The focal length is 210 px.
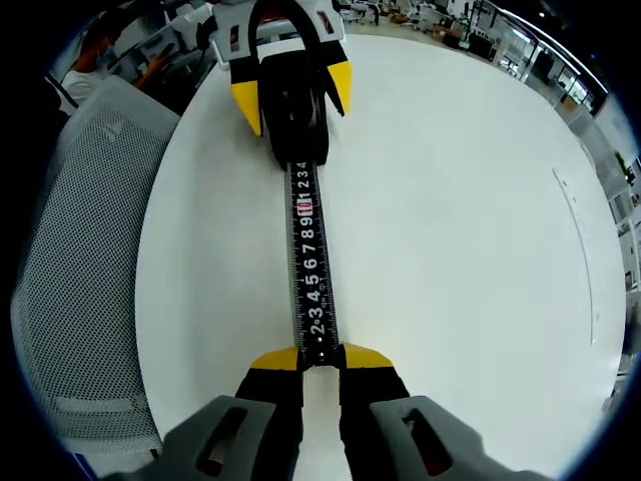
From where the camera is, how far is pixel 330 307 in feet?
0.398

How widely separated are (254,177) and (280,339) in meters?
0.130

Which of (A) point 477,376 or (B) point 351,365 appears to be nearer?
(B) point 351,365

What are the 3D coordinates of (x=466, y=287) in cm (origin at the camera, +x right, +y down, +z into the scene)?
(10.8, 3.0, 13.2)

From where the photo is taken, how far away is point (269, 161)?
0.568ft

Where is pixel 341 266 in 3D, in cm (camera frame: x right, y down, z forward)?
(1.2, 1.3, 14.2)

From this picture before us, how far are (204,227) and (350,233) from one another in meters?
0.118

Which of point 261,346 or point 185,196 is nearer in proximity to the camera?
point 261,346

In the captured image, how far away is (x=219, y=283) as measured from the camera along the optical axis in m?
0.142

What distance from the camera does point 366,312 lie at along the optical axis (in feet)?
0.432

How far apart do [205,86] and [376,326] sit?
16.82 inches

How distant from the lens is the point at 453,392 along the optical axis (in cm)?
10.8

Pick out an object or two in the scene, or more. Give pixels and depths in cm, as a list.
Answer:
- blade (308, 267): 13.0 cm
- case (292, 100): 11.3 cm

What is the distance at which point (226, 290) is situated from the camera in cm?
14.0

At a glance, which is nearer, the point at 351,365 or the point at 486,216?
the point at 351,365

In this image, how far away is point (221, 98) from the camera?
0.222 meters

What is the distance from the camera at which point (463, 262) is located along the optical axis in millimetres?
138

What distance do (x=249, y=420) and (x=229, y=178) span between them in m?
0.180
